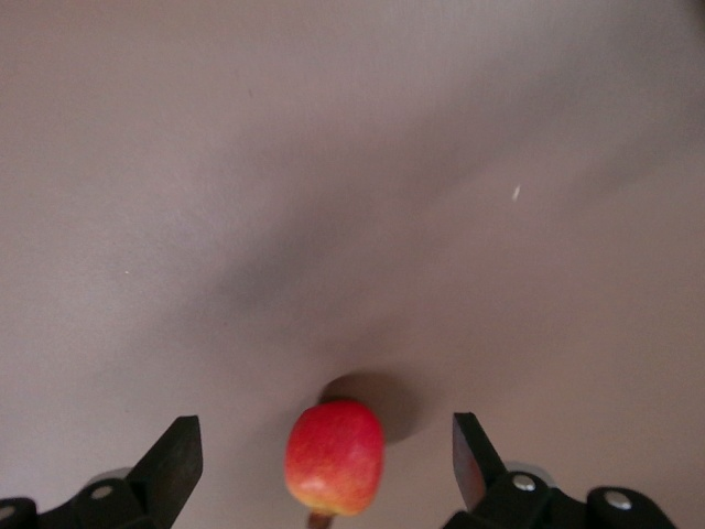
1. Can you tell how far the surface at (247, 287) is from the camera in cm? No need to be exact.
30 cm or so.
2. Quick one: depth of the surface at (624, 467) in cm? No need to be exact.
That's 34 cm.
3. How much distance separates the camera from the surface at (415, 182) in cm? No need to be exact.
26 cm or so.
4. Depth reading at the surface at (492, 138) in cm? No need to be exact.
The surface at (492, 138) sits about 25 cm away.
5. Estimate depth: the surface at (497, 273). Give it in cm. No need to be exact.
That's 28 cm.
